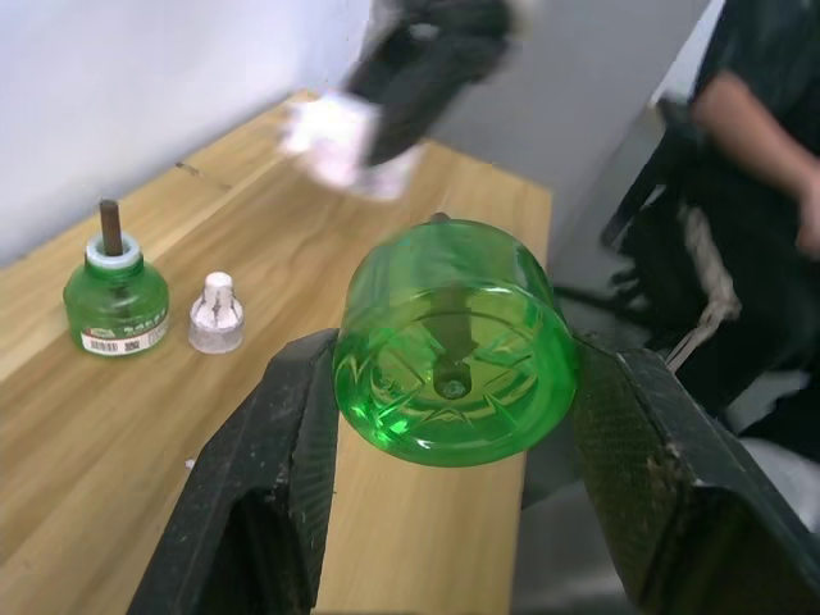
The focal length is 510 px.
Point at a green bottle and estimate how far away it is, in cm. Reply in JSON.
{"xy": [456, 365], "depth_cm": 8.9}
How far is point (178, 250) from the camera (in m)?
0.310
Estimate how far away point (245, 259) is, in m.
0.320
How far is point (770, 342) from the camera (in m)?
0.860
